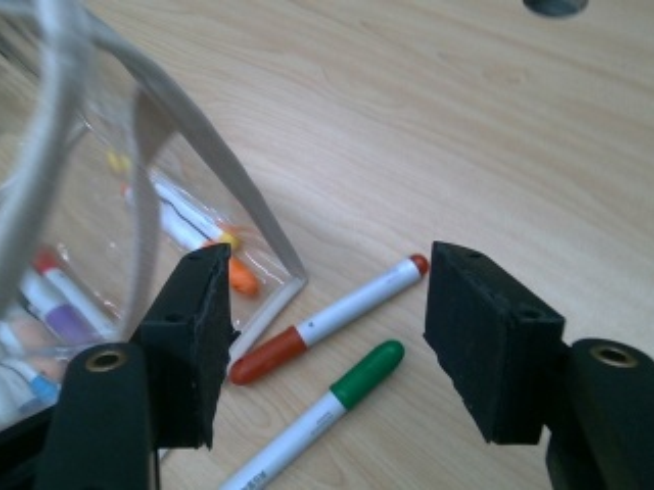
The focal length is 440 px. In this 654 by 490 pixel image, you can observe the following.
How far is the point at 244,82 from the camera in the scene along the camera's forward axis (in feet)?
1.197

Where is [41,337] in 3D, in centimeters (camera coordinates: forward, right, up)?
(26.5, -18.0, -5.9)

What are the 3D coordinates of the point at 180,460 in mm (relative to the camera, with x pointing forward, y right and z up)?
(242, -82, -121)

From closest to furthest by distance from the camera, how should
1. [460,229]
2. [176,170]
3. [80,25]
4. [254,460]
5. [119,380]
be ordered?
1. [119,380]
2. [80,25]
3. [254,460]
4. [460,229]
5. [176,170]

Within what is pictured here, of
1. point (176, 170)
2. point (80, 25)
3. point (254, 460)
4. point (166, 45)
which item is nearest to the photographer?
point (80, 25)

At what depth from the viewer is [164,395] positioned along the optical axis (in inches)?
2.78

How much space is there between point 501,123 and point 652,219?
0.362 feet

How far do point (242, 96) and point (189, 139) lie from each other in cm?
22.5

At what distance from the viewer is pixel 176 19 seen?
409mm

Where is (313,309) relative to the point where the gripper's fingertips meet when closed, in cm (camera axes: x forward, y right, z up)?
(16.2, -0.8, -3.1)

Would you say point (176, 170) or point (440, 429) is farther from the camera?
point (176, 170)

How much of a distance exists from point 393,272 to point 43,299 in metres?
0.224

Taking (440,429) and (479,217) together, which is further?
(479,217)

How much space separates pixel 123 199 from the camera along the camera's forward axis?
1.058 feet

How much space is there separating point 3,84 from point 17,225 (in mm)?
422

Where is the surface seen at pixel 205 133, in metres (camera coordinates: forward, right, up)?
(0.150, -0.042, 0.038)

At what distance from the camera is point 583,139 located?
1.032 ft

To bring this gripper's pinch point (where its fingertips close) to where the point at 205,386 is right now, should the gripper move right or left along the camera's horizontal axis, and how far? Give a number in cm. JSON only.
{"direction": "left", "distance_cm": 2.1}

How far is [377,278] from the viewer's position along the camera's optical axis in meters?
0.272

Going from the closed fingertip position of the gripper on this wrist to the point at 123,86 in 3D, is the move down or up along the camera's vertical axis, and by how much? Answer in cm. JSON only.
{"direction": "up", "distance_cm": 5.3}

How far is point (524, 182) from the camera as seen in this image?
11.96 inches

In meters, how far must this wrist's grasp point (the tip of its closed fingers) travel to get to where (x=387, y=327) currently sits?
0.164

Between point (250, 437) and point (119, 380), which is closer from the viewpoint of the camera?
point (119, 380)

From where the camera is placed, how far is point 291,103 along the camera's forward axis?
1.152ft

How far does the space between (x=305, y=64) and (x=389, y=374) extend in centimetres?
25.7

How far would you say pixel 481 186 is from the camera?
30.5cm

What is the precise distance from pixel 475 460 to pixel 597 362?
193mm
